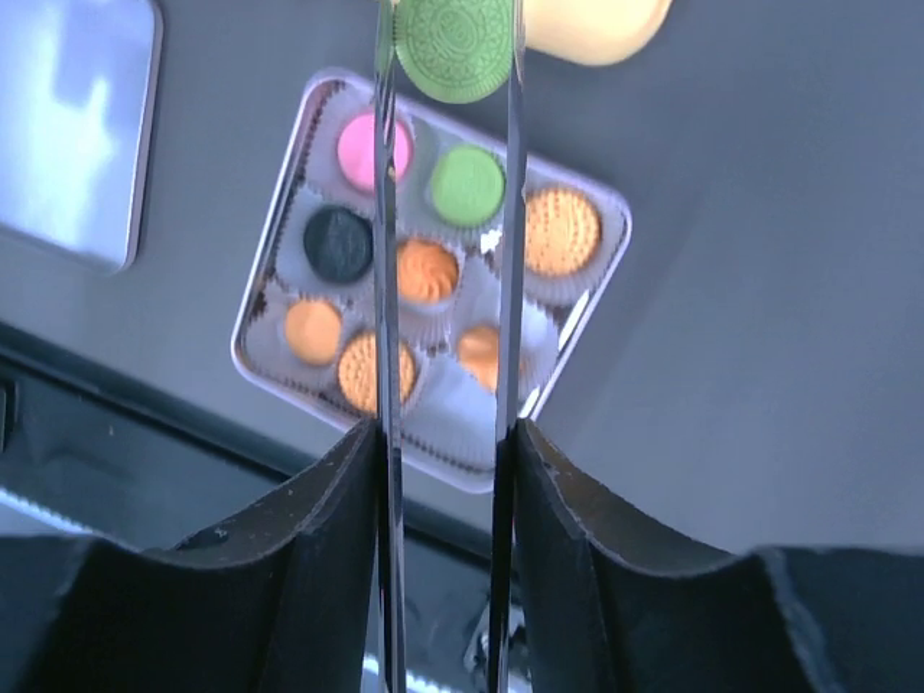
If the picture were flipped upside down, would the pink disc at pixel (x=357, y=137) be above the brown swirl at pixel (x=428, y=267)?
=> No.
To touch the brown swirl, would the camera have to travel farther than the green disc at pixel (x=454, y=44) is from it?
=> Yes.
